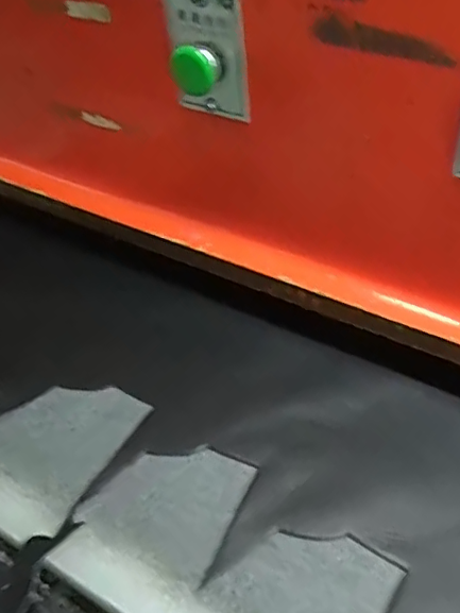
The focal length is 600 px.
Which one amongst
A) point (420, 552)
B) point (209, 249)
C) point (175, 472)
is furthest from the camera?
point (209, 249)

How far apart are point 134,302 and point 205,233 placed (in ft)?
0.31

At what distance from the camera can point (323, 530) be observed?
0.42m

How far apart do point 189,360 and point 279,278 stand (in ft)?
0.35

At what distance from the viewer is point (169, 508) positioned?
44.5 cm

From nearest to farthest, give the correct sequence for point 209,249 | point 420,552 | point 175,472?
point 420,552
point 175,472
point 209,249

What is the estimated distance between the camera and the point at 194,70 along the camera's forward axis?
0.40 metres

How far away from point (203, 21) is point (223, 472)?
0.32 meters

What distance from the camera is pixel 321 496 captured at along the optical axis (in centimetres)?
43.9

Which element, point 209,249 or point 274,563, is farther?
point 209,249

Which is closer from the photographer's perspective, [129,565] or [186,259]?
[129,565]

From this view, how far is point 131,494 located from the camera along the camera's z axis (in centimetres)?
45.7

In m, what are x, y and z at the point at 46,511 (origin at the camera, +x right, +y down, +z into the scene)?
(-0.127, 0.143, 0.445)

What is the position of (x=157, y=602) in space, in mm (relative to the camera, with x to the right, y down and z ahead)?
(-45, 191, 407)

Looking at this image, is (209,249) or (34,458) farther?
(209,249)

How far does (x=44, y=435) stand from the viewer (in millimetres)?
499

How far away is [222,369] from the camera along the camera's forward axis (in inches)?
20.41

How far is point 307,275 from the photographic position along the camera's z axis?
495 mm

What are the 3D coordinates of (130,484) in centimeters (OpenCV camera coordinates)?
(-7.2, 13.1, 46.2)

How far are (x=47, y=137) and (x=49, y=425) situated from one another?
423 mm

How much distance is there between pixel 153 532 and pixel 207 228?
25.6cm

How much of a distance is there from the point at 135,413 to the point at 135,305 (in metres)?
0.11

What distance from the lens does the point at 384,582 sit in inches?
15.49
